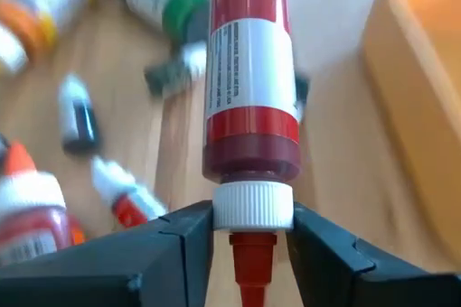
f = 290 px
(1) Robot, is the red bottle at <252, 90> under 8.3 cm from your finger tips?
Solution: Yes.
